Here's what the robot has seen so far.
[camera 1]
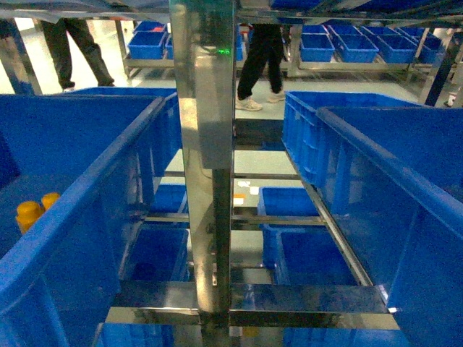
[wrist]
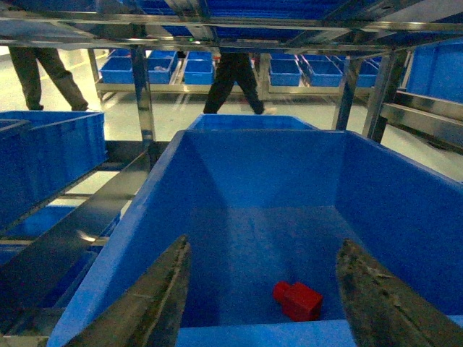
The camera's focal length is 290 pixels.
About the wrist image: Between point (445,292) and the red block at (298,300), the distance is 16.6cm.
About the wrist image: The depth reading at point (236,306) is 37.8cm.
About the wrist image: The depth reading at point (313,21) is 42.5cm.
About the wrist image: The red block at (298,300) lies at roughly 34.0cm from the camera.
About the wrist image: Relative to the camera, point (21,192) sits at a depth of 57.4cm.
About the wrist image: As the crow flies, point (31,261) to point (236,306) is 28.2cm.
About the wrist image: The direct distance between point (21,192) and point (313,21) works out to 61.4cm.
